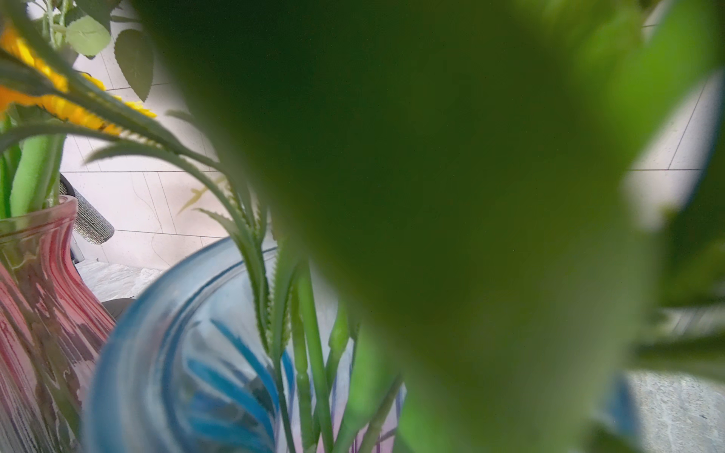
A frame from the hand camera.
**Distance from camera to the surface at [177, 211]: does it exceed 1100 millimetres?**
no

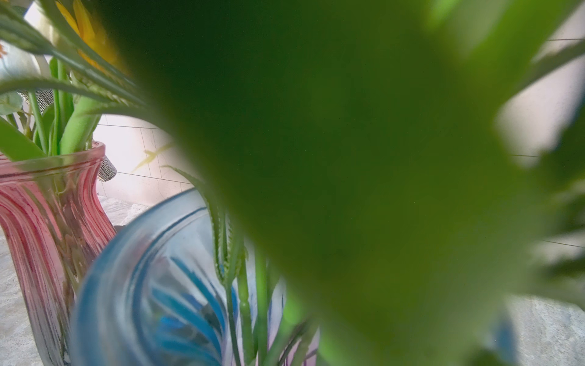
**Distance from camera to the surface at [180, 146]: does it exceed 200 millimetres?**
no

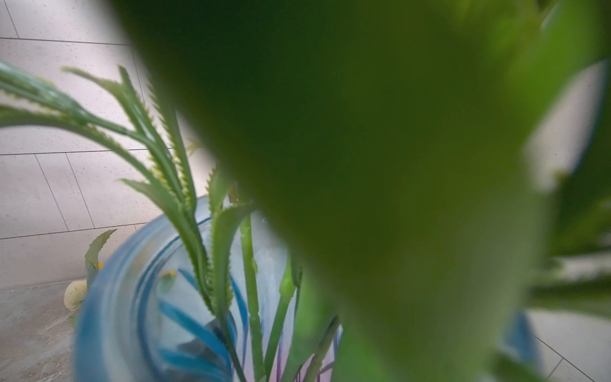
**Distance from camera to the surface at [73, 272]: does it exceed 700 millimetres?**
no

